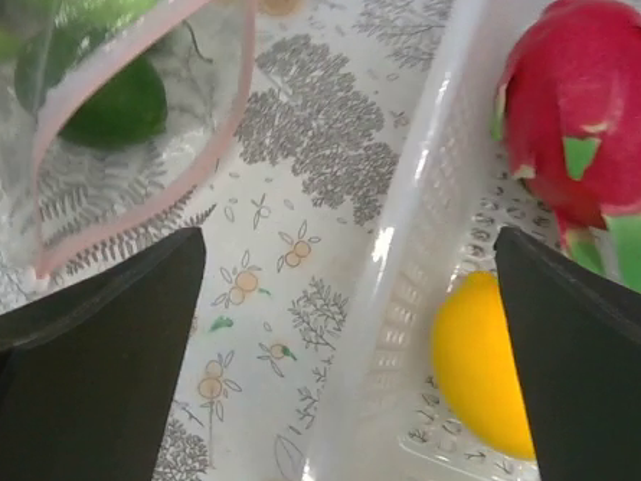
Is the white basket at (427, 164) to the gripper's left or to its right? right
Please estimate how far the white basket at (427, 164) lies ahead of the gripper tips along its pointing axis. 7.4 cm
